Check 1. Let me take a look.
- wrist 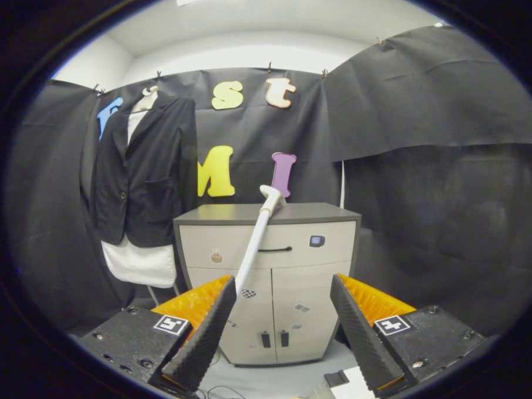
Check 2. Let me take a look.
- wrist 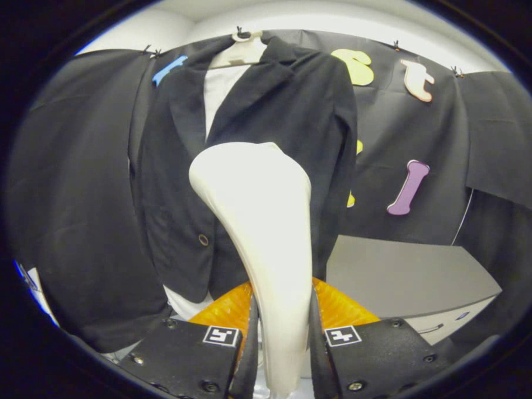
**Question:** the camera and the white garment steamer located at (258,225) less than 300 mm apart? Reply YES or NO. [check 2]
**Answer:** YES

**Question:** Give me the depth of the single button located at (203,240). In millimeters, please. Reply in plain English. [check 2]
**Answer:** The z-distance from the camera to the single button located at (203,240) is 295 mm.

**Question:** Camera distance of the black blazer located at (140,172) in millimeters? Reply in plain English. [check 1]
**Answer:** The depth of the black blazer located at (140,172) is 520 mm.

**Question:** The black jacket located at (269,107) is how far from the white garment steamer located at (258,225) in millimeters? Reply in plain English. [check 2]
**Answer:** The Euclidean distance from the white garment steamer located at (258,225) to the black jacket located at (269,107) measures 211 mm.

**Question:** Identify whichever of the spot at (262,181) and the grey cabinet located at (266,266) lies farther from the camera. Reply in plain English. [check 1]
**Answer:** For the spot at (262,181) versus the grey cabinet located at (266,266), the deeper object is the spot at (262,181).

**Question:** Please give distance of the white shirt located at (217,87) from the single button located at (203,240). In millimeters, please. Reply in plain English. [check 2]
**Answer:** The Euclidean distance from the white shirt located at (217,87) to the single button located at (203,240) measures 305 mm.

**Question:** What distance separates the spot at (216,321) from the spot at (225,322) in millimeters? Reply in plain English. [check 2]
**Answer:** A straight line from the spot at (216,321) to the spot at (225,322) would be 5 mm long.

